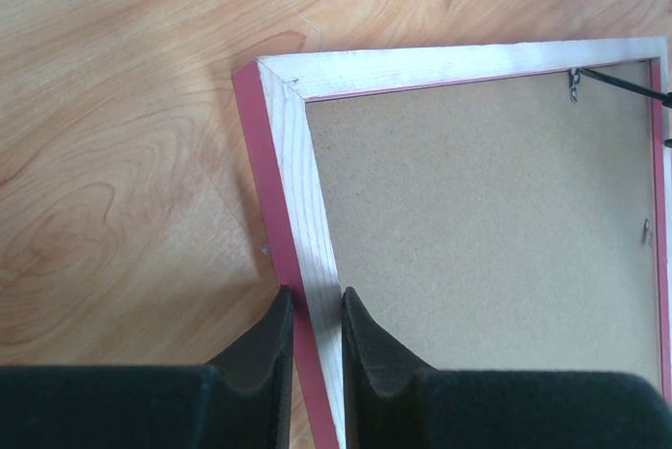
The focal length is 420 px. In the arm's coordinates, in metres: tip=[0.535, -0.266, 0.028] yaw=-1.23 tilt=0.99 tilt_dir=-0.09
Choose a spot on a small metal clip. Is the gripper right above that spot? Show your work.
Small metal clip: at (575, 72)
Going straight down, the gripper lands at: (320, 289)
Offset right in the picture ≈ 0.181 m
Offset up in the picture ≈ 0.118 m
Picture right, in the arm's axes = (cos(yaw), sin(yaw)) = (cos(-1.23), sin(-1.23)) = (0.334, -0.942)
Picture up, in the arm's axes = (-sin(yaw), cos(yaw)) = (0.942, 0.334)
Move = offset right * picture right + offset up * picture up = 0.181 * (0.334, -0.942) + 0.118 * (0.942, 0.334) = (0.172, -0.131) m
Goal = tip + move = (0.535, -0.266) + (0.172, -0.131) = (0.707, -0.397) m
Distance to move = sqrt(0.172^2 + (-0.131)^2) = 0.216 m
Lined up (within 0.02 m)? 0.216 >= 0.02, so no
